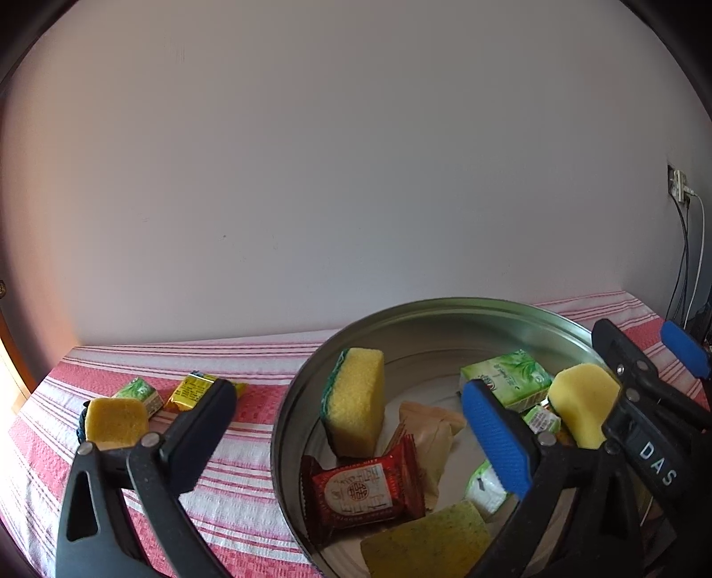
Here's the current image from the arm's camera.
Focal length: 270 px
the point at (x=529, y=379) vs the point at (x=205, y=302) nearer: the point at (x=529, y=379)
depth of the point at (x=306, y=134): 10 inches
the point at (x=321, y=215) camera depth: 12 inches
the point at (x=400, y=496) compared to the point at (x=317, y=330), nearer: the point at (x=400, y=496)
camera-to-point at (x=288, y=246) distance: 12 inches
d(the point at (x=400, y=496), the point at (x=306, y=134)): 13 inches
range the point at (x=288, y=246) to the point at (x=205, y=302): 6 inches
